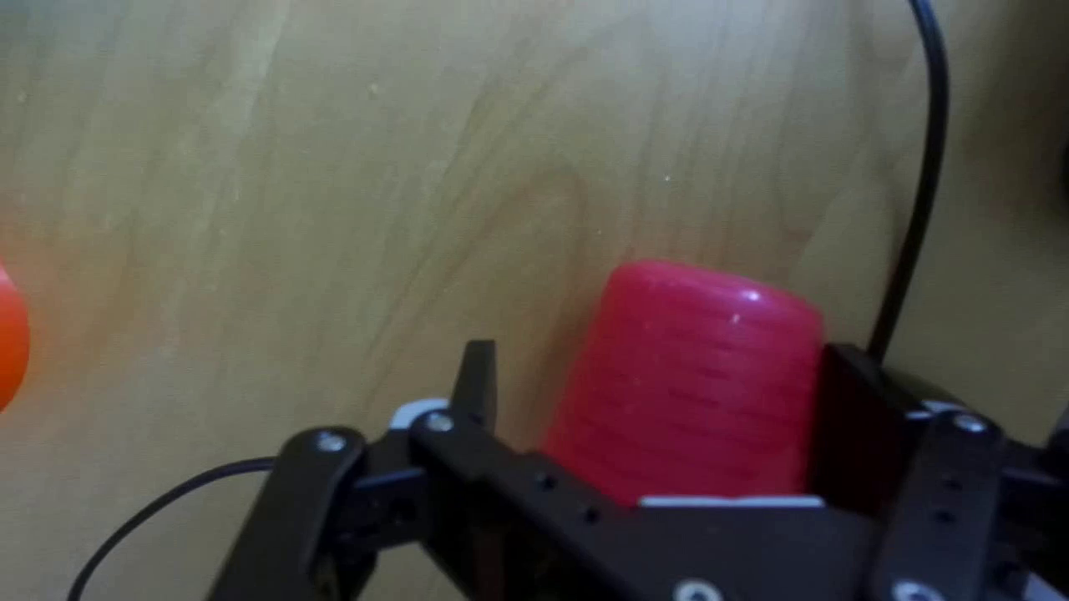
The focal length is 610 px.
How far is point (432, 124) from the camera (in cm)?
19.0
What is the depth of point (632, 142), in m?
0.191
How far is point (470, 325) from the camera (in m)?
0.201
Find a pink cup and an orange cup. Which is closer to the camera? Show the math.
Pink cup: at (685, 385), depth: about 14.4 cm
Orange cup: at (10, 338), depth: about 19.5 cm
Comparison: 14.4 < 19.5
Answer: pink cup
